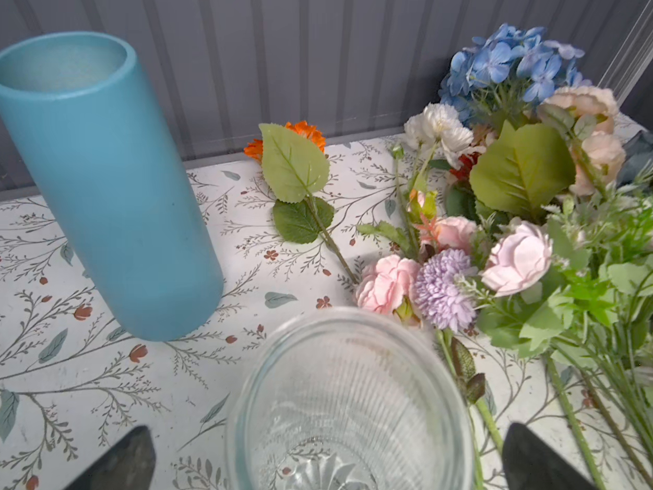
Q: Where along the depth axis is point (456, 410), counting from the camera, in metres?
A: 0.099
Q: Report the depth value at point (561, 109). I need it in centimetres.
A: 35.8
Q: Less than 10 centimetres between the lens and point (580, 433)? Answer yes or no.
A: no
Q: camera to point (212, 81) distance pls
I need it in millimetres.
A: 446
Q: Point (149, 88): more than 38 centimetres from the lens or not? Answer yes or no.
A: no
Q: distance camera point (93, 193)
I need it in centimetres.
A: 19.9
